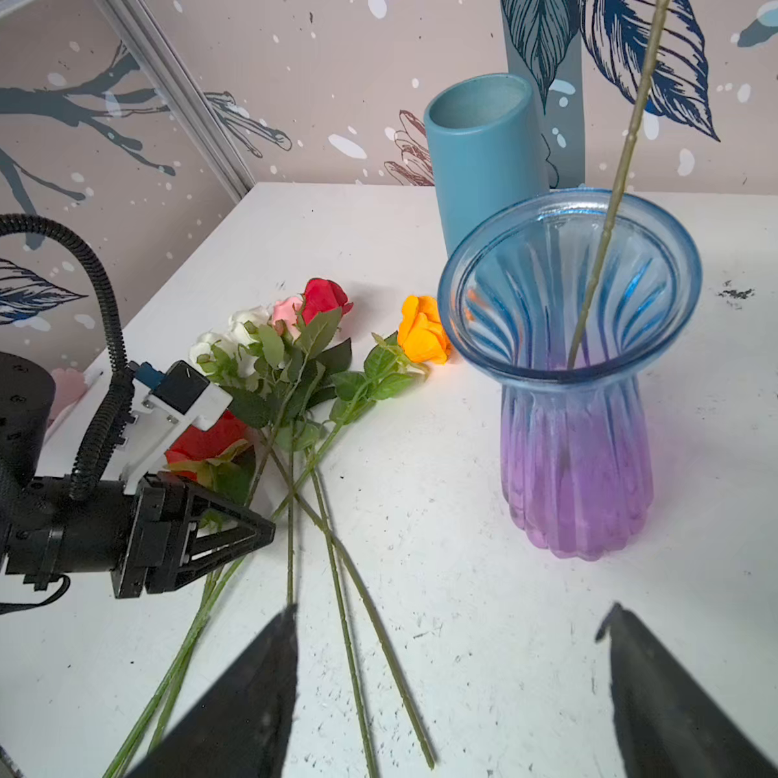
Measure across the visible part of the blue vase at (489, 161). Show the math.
Actual span ≈ 7.3 cm
Endpoints: (433, 171), (543, 153)
Span in pixels = √((543 - 433)² + (171 - 153)²) = 111 px
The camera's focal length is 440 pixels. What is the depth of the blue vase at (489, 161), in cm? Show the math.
Distance from the camera = focal length × actual span / span in pixels = 440 × 7.3 / 111 = 28.9 cm
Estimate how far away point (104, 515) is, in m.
0.281
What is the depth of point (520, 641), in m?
0.302
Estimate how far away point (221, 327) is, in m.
0.589
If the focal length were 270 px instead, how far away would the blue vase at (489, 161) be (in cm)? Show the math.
Distance from the camera = focal length × actual span / span in pixels = 270 × 7.3 / 111 = 17.8 cm
